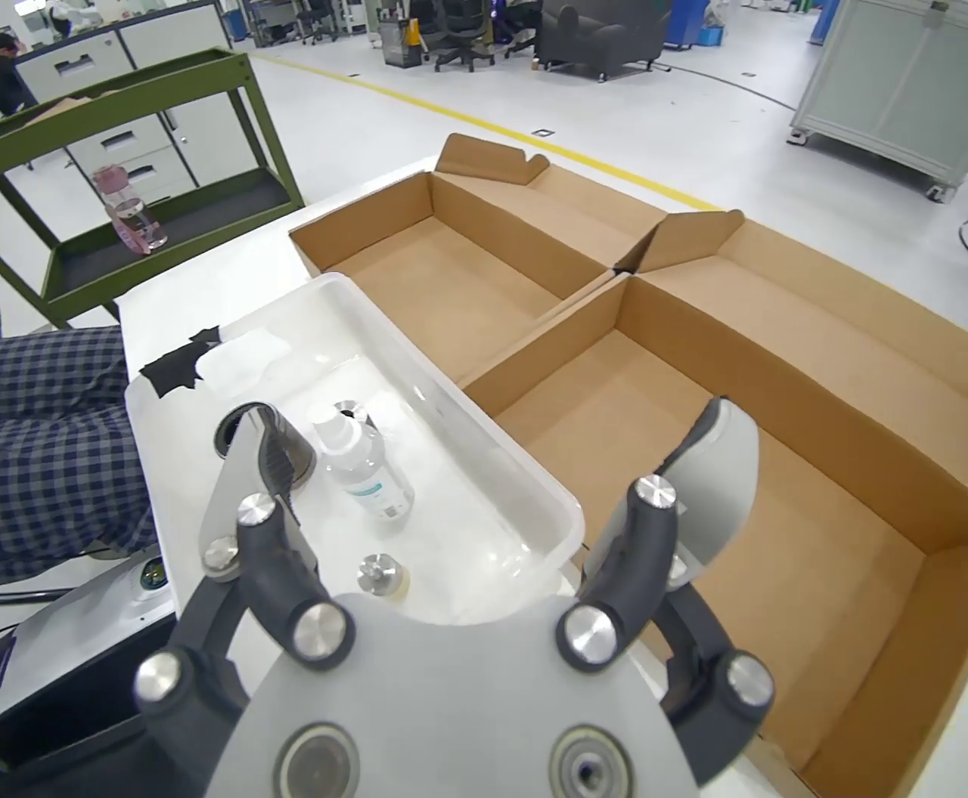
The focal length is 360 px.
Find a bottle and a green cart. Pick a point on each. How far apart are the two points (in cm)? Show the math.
Bottle: pixel (364, 460), depth ≈ 21.3 cm
Green cart: pixel (266, 131), depth ≈ 78.7 cm
Offset in the image plane ≈ 73.7 cm
Depth offset = 78.7 - 21.3 = 57.4 cm
Straight-line distance = sqrt(offset in the image plane^2 + depth offset^2) = sqrt(73.7^2 + 57.4^2) = 93.4 cm
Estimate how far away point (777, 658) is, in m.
0.207
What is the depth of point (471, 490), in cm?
29.6
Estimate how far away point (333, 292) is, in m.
0.332
